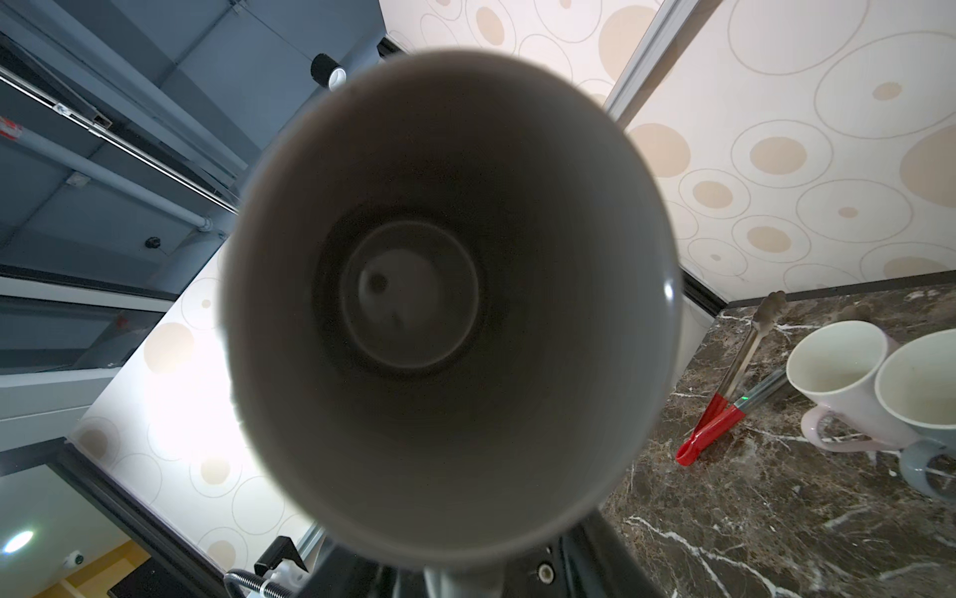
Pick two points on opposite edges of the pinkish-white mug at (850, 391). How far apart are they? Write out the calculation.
Real span: about 13.0 cm
Edges: (834, 323), (864, 450)
Span in pixels = sqrt((864 - 834)^2 + (450 - 323)^2) = 130 px
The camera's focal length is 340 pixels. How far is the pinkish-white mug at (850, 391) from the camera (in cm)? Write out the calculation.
Depth = focal length * real span / span in pixels = 340 * 13.0 / 130 = 34.0 cm
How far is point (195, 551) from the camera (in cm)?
65.2
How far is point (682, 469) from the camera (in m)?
0.534
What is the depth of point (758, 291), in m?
0.644
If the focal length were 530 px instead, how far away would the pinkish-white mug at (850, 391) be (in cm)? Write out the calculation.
Depth = focal length * real span / span in pixels = 530 * 13.0 / 130 = 53.0 cm
